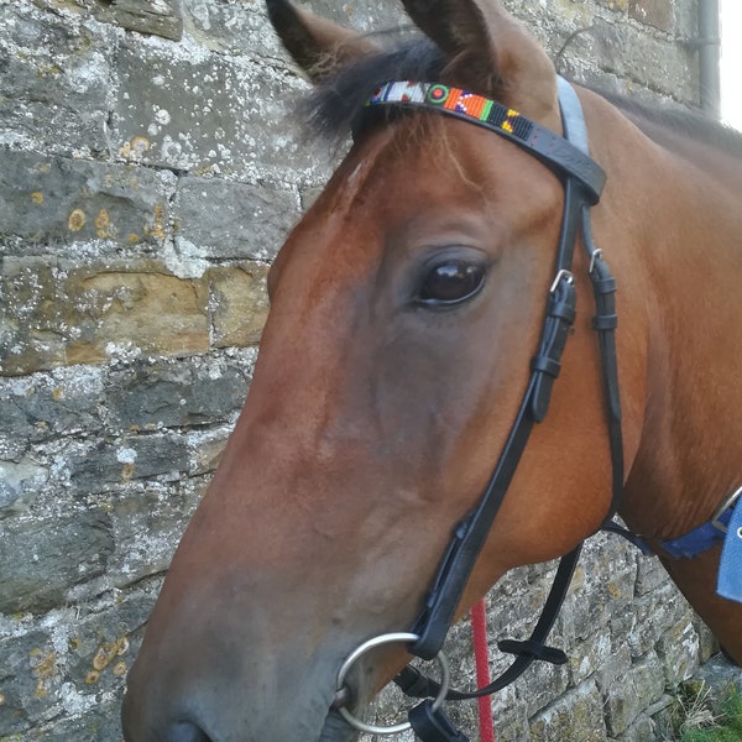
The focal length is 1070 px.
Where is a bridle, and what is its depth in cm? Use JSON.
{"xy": [528, 409], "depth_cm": 82.7}
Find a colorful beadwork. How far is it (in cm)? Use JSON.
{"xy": [495, 123], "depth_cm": 84.1}
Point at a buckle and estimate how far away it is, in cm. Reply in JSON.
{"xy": [725, 510], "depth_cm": 97.8}
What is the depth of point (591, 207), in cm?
87.5
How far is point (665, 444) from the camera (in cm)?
95.9
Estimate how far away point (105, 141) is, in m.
1.136
